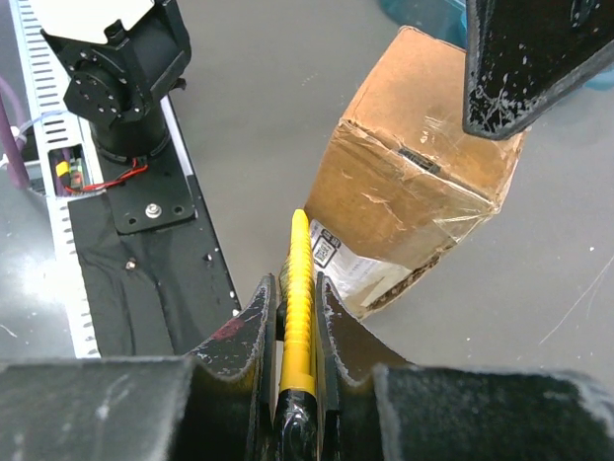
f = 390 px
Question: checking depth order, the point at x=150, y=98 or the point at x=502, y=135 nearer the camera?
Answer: The point at x=502, y=135.

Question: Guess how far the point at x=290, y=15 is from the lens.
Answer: 51.2 cm.

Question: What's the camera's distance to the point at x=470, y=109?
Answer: 10.6 cm.

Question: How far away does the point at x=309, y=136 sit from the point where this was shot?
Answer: 43.3 cm.

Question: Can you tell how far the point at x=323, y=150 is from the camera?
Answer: 42.8 cm.

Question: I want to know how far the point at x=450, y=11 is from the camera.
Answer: 47.6 cm.

